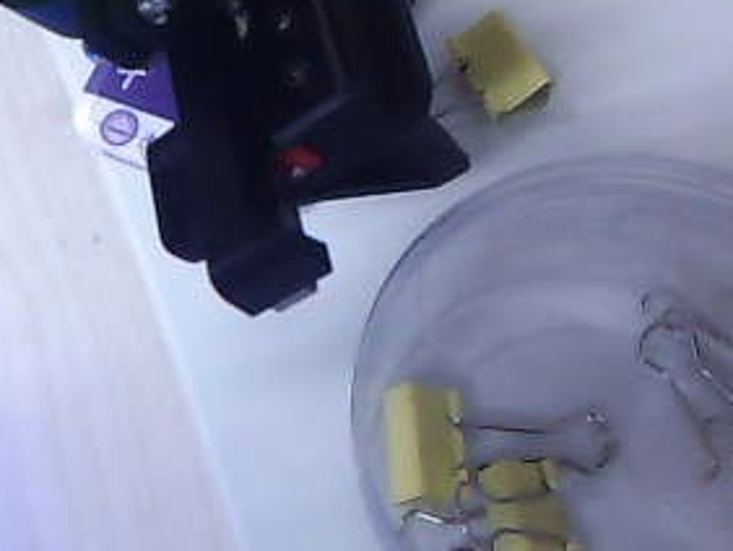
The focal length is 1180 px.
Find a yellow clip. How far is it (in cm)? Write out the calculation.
Pixel: (500, 63)
Opposite edges: (473, 26), (528, 105)
Size in pixels = √((528 - 473)² + (105 - 26)²) = 96 px
Real size ≈ 2.6 cm
Distance from the camera = focal length × real size / size in pixels = 1180 × 2.6 / 96 = 32.0 cm
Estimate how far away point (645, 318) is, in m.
0.28
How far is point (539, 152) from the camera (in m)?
0.30
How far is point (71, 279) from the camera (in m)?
0.37
